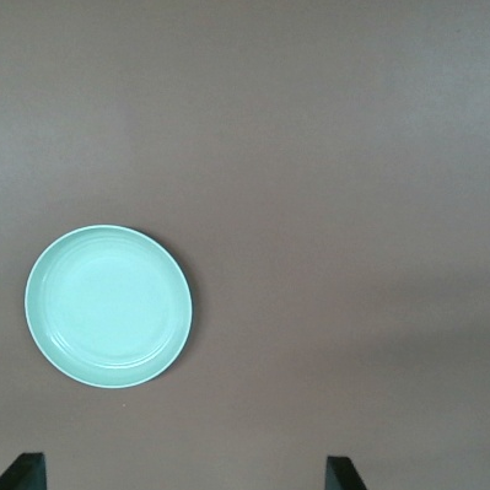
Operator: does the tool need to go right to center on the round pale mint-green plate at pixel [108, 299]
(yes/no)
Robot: No.
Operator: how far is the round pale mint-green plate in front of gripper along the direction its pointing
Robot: 41.9 centimeters.
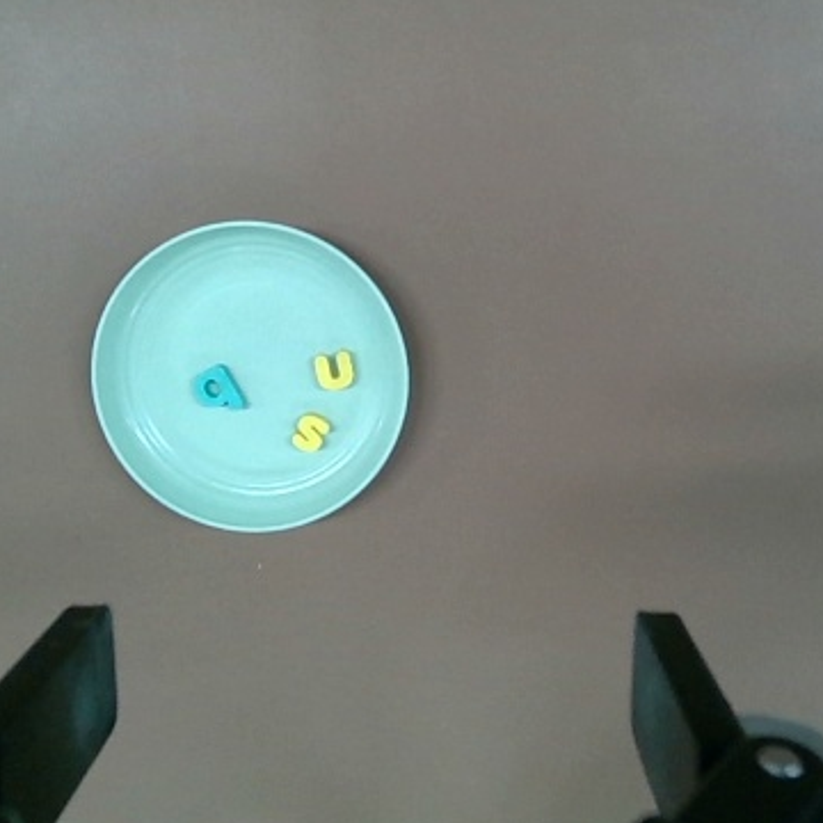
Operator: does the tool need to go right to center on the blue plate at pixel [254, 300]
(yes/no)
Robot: No.
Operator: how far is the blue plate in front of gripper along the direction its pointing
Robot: 40.6 centimeters.
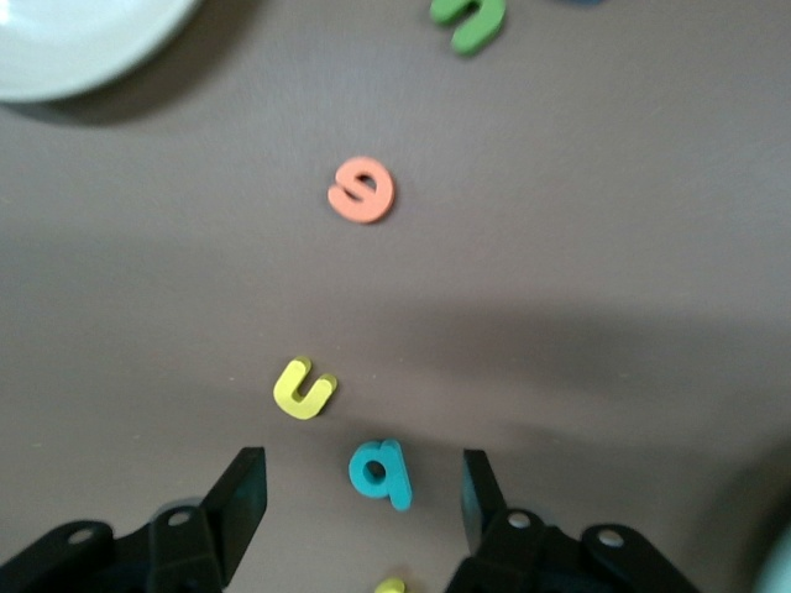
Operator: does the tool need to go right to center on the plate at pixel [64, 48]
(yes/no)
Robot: No.
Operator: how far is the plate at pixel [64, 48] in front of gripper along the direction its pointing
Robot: 6.1 centimeters.
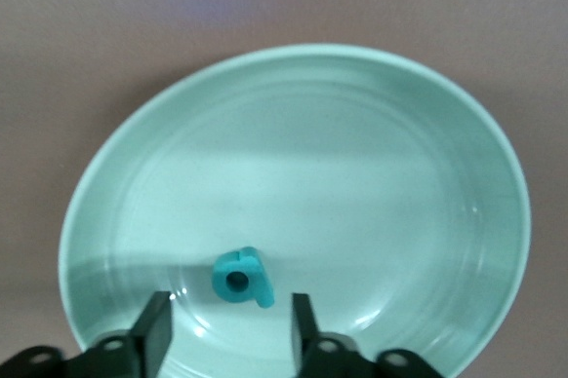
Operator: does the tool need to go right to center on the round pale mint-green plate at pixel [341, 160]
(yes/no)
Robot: Yes.
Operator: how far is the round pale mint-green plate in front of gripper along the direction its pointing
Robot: 0.7 centimeters.
